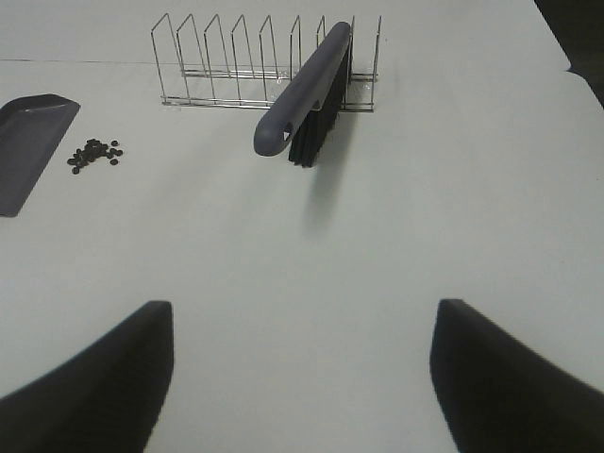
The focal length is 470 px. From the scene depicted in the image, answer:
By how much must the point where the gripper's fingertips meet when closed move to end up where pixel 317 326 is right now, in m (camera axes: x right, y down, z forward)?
(0.013, 0.071, 0.294)

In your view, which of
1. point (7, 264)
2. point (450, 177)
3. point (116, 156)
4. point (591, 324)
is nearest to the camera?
point (591, 324)

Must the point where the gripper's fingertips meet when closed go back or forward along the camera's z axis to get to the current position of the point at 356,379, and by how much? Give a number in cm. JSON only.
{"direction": "forward", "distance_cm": 25.8}

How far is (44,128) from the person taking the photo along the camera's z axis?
2.097ft

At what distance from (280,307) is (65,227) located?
0.847 feet

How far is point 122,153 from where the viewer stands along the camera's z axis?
1.964 feet

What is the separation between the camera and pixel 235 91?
27.40 inches

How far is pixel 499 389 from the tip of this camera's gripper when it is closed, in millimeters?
49

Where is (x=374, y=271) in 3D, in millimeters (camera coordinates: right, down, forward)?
(69, 59, 453)

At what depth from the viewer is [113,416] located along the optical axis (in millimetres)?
86

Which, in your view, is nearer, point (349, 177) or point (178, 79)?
point (349, 177)

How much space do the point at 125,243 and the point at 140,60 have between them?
0.396 metres

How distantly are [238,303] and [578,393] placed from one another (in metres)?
0.376

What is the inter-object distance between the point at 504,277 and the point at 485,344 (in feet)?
1.251

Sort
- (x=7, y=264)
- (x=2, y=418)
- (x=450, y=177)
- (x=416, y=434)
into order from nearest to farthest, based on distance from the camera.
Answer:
1. (x=2, y=418)
2. (x=416, y=434)
3. (x=7, y=264)
4. (x=450, y=177)

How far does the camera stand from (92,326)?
42.3 centimetres

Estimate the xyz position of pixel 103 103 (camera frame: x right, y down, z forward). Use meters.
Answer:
(-0.285, -0.153, 0.683)

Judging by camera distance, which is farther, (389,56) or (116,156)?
(389,56)

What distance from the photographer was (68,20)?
2.910 ft

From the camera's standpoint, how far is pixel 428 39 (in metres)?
0.781

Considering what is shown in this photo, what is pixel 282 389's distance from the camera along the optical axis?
0.375 meters

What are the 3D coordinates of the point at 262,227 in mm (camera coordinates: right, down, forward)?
(-42, 19, 500)

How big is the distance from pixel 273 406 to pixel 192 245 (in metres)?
0.188

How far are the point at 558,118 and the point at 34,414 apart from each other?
26.41 inches

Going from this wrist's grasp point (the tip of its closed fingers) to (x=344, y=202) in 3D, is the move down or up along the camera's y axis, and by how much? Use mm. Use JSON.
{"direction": "up", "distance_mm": 40}

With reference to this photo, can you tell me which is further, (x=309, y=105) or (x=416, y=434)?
(x=309, y=105)

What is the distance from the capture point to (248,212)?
1.694ft
